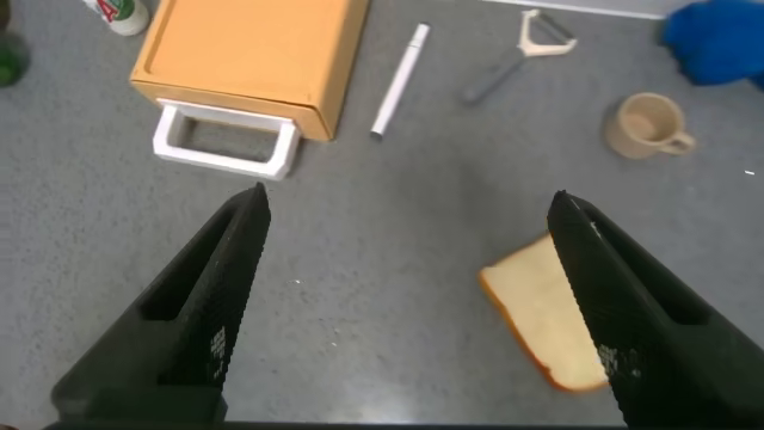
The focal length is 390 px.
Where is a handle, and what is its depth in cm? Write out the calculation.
Pixel: (179, 111)
Endpoints: (221, 168), (230, 110)
Size in pixels = sqrt((230 - 221)^2 + (168 - 110)^2) = 59 px
True size: about 6.0 cm
Depth = focal length * true size / size in pixels = 390 * 6.0 / 59 = 39.7 cm
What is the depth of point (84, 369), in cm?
6.4
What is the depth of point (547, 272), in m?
0.351
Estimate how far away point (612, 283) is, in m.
0.090
